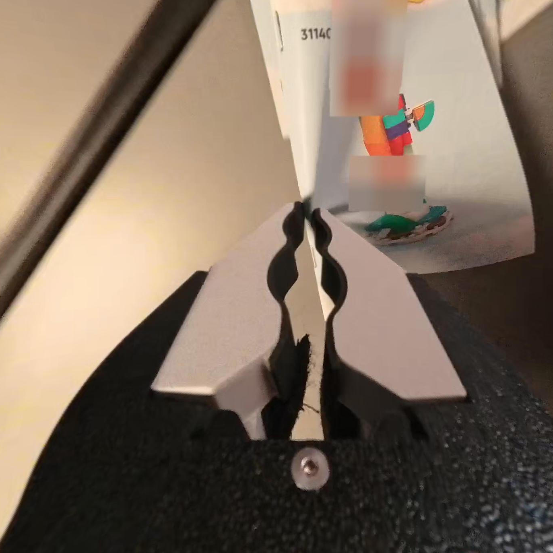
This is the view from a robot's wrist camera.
camera distance: pixel (x=191, y=324) less than pixel (x=207, y=14)? -> yes
Estimate the distance from the camera to pixel (x=17, y=451). (in cm) Tell me briefly. -> The range from the camera to pixel (x=17, y=451) is 22 centimetres.
Please tell me the depth of pixel (x=535, y=195) as seen from the camera. (in cm) Tell me briefly. -> The depth at pixel (x=535, y=195) is 18 centimetres.
At what distance from the camera does pixel (x=462, y=362) appear? (in cm) Tell me briefly. -> Pixel (x=462, y=362) has a depth from the camera of 7 centimetres.
